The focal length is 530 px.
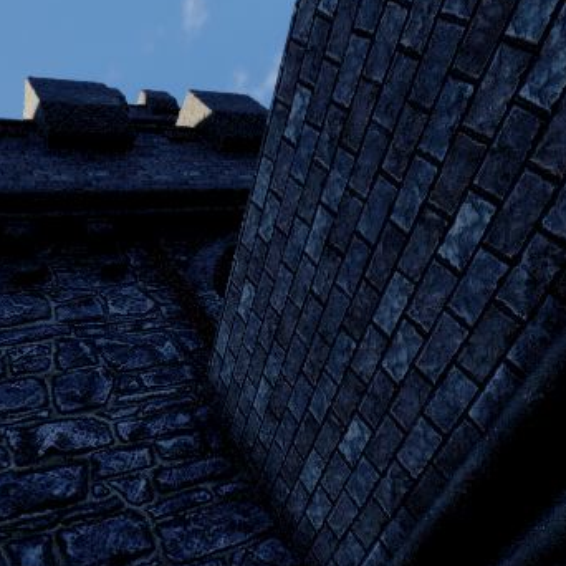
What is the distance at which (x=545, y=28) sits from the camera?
222 cm

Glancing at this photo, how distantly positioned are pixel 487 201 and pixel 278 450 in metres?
2.54

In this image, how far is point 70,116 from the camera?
8185mm

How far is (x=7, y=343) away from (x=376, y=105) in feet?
13.8

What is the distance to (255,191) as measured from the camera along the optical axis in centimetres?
405

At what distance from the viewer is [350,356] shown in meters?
3.32

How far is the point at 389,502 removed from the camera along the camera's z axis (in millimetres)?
3137

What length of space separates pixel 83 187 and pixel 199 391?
3648 mm

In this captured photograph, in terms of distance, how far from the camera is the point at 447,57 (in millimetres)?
2589

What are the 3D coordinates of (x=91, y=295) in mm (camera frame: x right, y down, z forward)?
(-2281, 157, 6090)

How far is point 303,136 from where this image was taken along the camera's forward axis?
3.51 metres

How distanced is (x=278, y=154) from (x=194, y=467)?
2720 millimetres

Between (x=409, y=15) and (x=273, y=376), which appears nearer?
(x=409, y=15)

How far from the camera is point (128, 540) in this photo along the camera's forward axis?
3792 millimetres

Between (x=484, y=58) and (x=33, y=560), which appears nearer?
(x=484, y=58)

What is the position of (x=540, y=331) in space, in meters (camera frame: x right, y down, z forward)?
(1.06, 0.21, 2.31)

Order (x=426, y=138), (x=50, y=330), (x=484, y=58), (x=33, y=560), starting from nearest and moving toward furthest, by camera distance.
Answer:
1. (x=484, y=58)
2. (x=426, y=138)
3. (x=33, y=560)
4. (x=50, y=330)

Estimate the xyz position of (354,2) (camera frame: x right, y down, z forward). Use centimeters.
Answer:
(37, -151, 304)

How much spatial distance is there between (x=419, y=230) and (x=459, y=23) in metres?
0.93

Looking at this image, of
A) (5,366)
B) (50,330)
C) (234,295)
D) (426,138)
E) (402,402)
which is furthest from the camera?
(50,330)

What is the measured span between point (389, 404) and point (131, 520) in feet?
7.55

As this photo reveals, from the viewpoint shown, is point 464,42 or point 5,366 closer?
point 464,42

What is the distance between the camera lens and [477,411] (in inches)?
102
